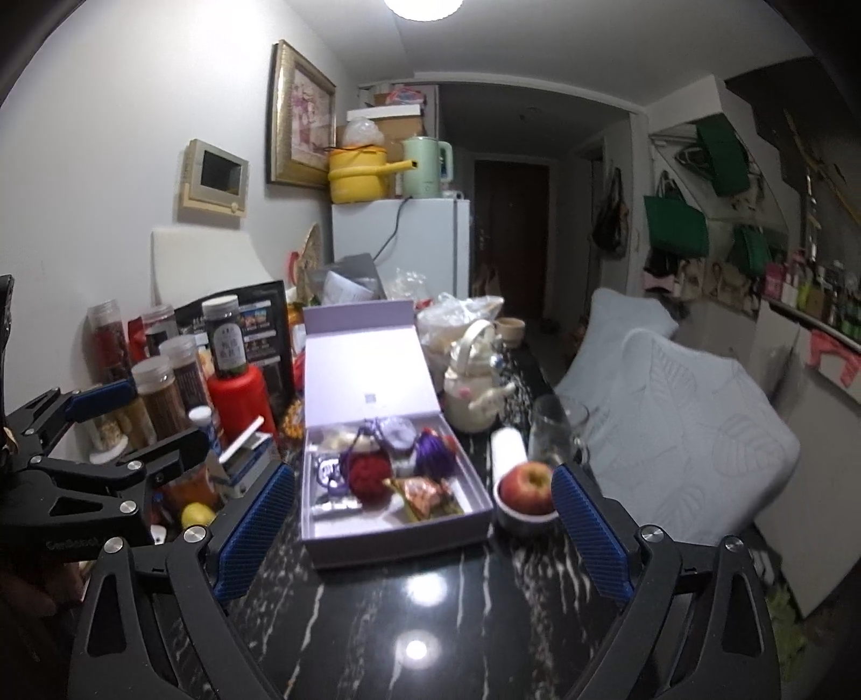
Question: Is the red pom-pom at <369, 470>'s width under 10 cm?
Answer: Yep.

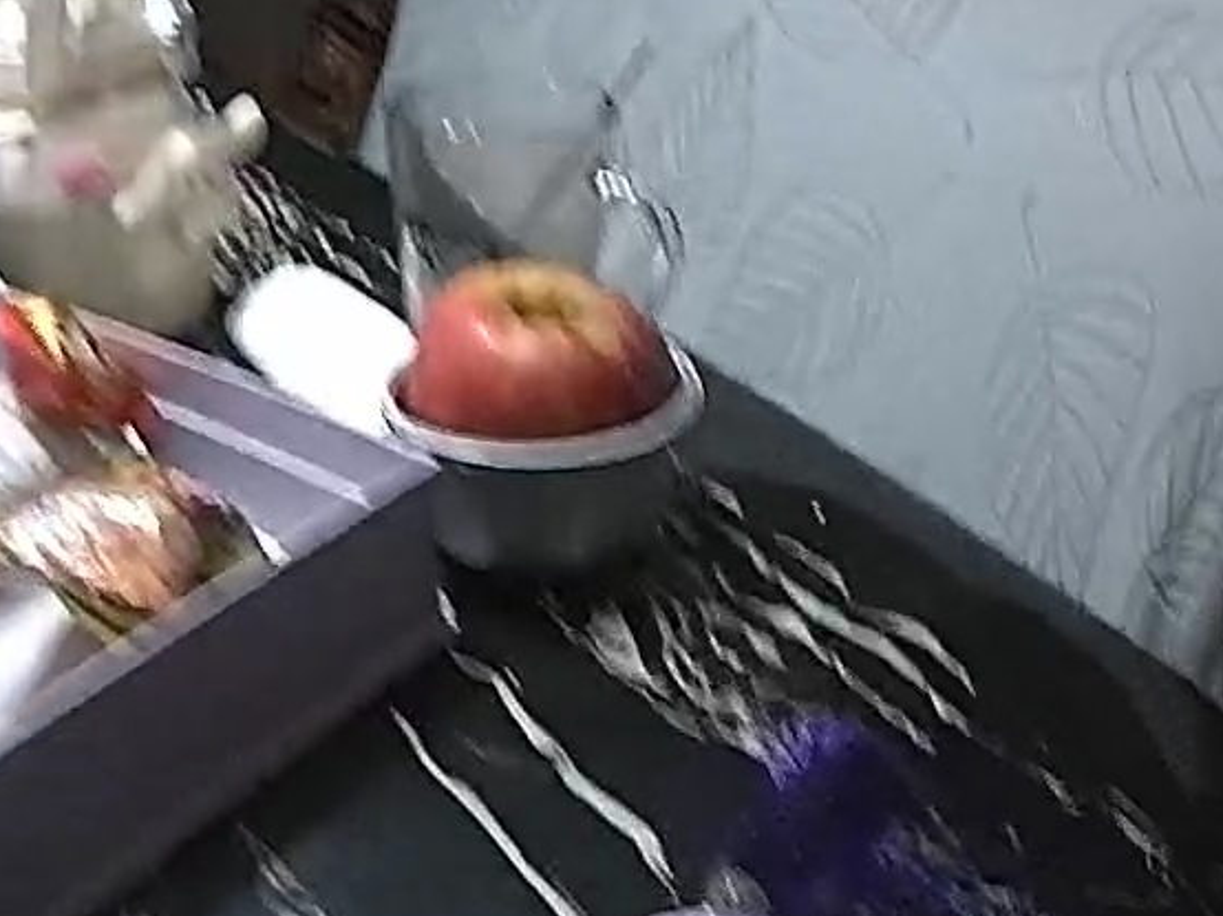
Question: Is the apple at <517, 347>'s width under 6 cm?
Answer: Nope.

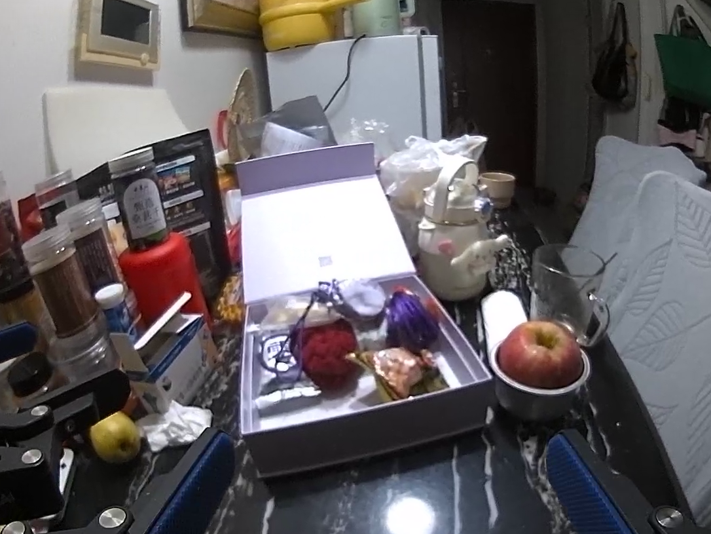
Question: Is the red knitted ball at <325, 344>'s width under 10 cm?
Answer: Yep.

